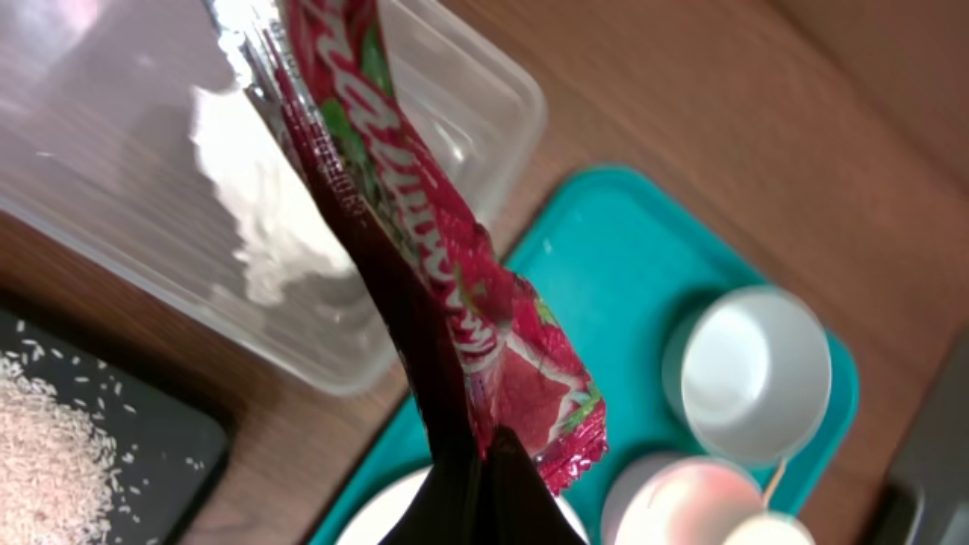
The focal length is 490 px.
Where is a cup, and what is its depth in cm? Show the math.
Position in the image: (682, 500)
Endpoints: (606, 499), (762, 499)
Apparent size = 762 - 606 = 156 px
Actual size ≈ 10.1 cm
Depth = focal length · actual size / apparent size = 490 · 10.1 / 156 = 31.7 cm
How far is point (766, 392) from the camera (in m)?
0.376
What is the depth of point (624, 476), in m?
0.354
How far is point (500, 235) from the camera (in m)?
0.351
